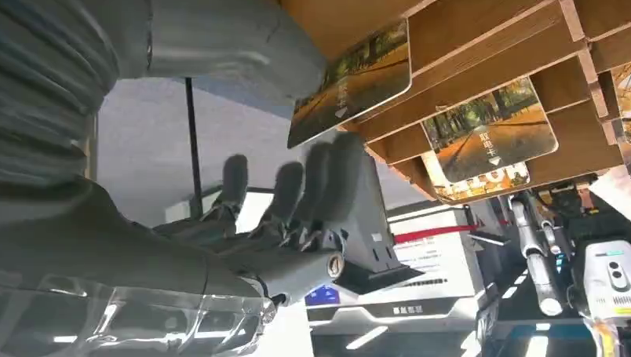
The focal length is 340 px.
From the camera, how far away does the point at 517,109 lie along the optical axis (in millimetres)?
160

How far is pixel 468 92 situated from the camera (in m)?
0.154

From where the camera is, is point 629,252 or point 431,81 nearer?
point 431,81

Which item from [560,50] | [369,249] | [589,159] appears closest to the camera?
[560,50]

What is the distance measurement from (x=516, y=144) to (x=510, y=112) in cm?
1.6

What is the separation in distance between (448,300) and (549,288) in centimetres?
632.6

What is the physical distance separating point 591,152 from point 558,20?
8.8 cm

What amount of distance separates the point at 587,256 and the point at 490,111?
1.885 m

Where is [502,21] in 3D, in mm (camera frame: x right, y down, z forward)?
(70, -59, 127)

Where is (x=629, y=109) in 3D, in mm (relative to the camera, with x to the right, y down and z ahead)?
(139, -31, 149)

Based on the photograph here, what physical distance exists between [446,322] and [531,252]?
6375mm

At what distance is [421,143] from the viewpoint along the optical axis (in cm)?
19.3

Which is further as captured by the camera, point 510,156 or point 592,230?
point 592,230

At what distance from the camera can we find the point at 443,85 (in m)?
0.163

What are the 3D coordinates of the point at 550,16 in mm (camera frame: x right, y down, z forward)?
(90, -62, 130)

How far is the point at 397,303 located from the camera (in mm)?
8183

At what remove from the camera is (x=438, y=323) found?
7.401m

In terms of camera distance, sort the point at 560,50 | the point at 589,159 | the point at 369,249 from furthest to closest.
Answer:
1. the point at 369,249
2. the point at 589,159
3. the point at 560,50

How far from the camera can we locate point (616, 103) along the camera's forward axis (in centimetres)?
15.5

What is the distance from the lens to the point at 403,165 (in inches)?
8.42

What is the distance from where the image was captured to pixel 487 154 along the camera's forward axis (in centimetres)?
17.4

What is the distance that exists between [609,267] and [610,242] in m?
0.114
